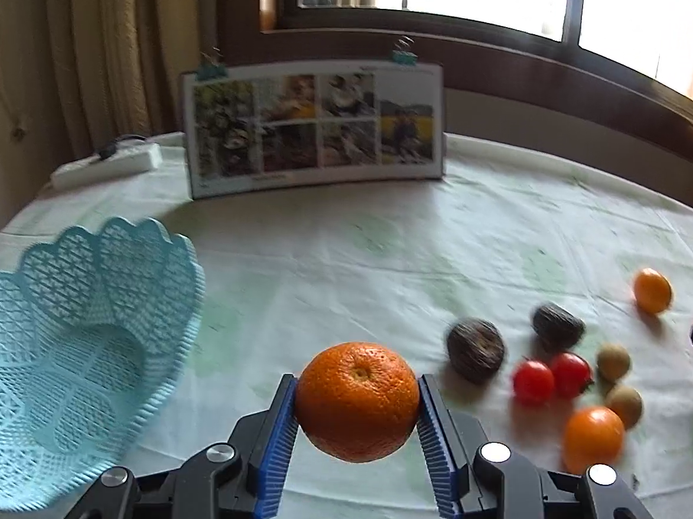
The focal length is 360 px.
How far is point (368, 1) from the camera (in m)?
0.707
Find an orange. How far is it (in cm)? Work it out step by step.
Position in the image: (357, 393)
Opposite edges: (296, 392), (416, 411)
Size in pixels = √((416 - 296)² + (411 - 392)²) = 121 px
Real size ≈ 3.6 cm
Distance = focal length · real size / size in pixels = 360 · 3.6 / 121 = 10.7 cm
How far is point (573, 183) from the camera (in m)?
0.441
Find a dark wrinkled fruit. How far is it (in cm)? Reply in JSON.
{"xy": [475, 343], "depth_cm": 19.9}
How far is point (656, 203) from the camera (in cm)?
44.2
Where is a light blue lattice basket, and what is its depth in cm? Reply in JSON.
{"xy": [71, 348], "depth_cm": 19.9}
